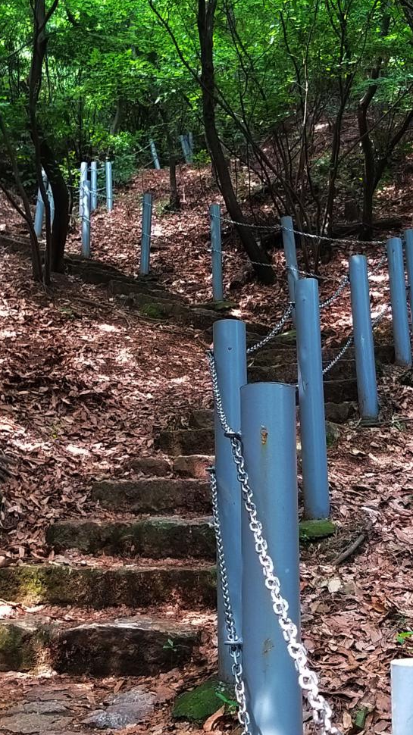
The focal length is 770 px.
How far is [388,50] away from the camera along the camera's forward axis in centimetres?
1032

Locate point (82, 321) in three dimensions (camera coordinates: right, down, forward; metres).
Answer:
(-1.39, -0.52, 8.60)

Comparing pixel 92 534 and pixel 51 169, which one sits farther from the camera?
pixel 51 169

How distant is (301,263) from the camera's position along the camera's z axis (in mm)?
11418

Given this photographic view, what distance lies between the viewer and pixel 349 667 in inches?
122

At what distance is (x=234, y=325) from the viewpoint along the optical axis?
323 cm

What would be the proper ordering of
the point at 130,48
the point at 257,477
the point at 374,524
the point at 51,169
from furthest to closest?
the point at 130,48, the point at 51,169, the point at 374,524, the point at 257,477

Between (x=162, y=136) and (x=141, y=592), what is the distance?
18.8 m

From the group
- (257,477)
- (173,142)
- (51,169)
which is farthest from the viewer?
(173,142)

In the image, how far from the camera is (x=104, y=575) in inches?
166

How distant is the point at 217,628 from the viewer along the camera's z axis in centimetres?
334

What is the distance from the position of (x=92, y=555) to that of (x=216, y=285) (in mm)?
6443

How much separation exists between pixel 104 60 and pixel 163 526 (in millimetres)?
9698

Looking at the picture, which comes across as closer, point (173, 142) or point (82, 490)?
point (82, 490)

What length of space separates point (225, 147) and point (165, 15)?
11.2ft

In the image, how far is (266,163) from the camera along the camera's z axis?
36.5 ft

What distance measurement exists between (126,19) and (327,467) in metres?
10.4

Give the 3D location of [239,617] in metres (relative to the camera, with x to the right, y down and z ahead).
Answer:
(0.12, 0.88, 2.81)

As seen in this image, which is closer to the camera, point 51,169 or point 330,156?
point 51,169

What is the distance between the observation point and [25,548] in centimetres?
467

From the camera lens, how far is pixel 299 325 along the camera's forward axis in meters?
4.60

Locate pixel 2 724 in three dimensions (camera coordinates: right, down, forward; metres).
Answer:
(-0.84, 1.46, 3.25)

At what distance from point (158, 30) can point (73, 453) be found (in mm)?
7854
